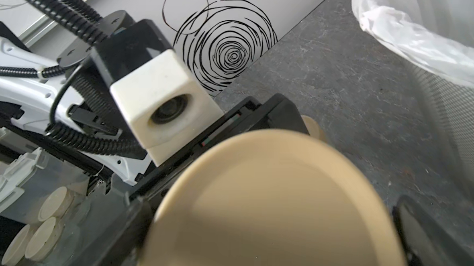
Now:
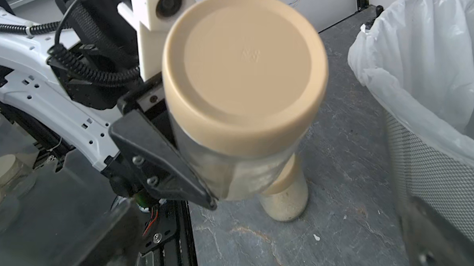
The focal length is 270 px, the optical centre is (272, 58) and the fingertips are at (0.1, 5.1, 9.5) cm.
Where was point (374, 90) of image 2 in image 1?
[379, 33]
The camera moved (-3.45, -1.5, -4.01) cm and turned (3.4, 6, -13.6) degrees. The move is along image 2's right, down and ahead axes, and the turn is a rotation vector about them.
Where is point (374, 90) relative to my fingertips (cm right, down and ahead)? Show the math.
Match in image 1: (379, 33)
Lens distortion: small
Corrected for the turn = (379, 33) rotated by (-3.4, -6, 13.6) degrees = (348, 71)
Parallax in x = 348 - 374 = -26 px
Pixels from centre = 348 - 272 = 76 px
Depth = (focal length * move right - pixels from centre * move ahead) / parallax = (270 * (-3.45) - 76 * (-4.01)) / (-26) = (-931.5 - (-304.76)) / (-26) = -626.74 / (-26) = 24.1 cm
Right of the camera ≈ 9.2 cm
Down from the camera ≈ 2.7 cm
Offset = (right, down, depth) - fingertips = (9.2, 2.7, 24.1) - (0.1, 5.1, 9.5) = (9.1, -2.4, 14.6) cm
Between the fingers? no
